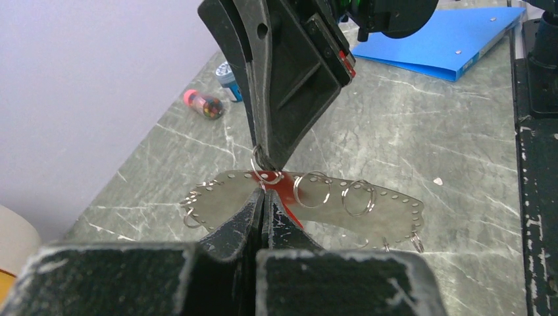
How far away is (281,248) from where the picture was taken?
0.075 metres

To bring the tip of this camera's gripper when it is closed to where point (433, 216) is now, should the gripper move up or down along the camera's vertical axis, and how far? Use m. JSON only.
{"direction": "down", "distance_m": 0.043}

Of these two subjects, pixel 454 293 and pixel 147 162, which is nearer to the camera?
pixel 454 293

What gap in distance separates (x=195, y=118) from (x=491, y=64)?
55.7 cm

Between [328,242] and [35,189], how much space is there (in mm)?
544

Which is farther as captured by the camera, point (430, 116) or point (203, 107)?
point (203, 107)

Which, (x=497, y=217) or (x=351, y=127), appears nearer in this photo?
(x=497, y=217)

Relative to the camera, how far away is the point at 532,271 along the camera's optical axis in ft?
0.793

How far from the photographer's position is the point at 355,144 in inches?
16.27

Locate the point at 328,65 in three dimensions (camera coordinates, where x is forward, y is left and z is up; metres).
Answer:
(0.187, -0.033, 0.062)

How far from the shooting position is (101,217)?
0.549 metres

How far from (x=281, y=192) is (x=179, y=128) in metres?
0.546

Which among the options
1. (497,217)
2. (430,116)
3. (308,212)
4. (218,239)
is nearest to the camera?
(218,239)

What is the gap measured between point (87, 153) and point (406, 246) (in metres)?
0.618

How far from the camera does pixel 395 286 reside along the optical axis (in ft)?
0.102

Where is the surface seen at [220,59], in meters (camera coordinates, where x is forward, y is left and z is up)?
(0.818, 0.166, 0.289)

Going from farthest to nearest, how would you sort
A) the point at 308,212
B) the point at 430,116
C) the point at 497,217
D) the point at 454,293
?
1. the point at 430,116
2. the point at 497,217
3. the point at 454,293
4. the point at 308,212

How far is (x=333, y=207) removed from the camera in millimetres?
173

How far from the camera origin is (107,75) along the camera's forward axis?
612 mm

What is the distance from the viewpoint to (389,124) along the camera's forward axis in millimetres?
411

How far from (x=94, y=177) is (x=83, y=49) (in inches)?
10.35

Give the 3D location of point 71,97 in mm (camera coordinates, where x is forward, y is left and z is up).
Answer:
(557, 410, 124)

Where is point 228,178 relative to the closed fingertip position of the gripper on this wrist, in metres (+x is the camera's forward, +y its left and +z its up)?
(0.020, 0.023, 0.006)

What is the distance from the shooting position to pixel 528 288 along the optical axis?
0.774ft

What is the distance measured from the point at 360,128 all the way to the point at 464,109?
13.6cm

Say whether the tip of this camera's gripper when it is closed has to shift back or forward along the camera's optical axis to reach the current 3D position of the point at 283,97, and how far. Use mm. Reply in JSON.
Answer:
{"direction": "forward", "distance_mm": 23}

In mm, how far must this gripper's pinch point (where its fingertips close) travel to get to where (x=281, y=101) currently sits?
58
